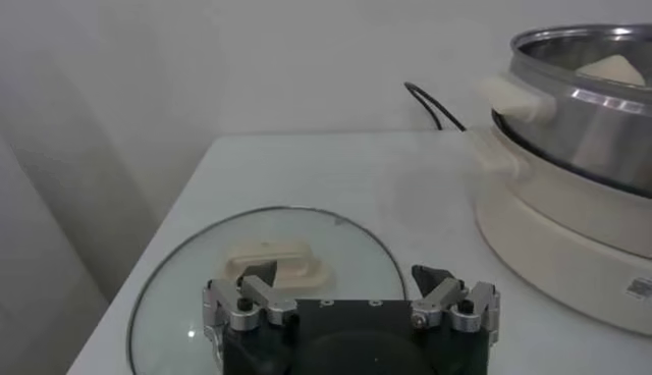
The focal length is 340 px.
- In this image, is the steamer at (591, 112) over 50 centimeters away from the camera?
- no
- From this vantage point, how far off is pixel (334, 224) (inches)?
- around 17 inches
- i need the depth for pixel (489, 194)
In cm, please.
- around 40 centimeters
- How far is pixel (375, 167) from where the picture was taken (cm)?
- around 56 centimeters
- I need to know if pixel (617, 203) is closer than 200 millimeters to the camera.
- no
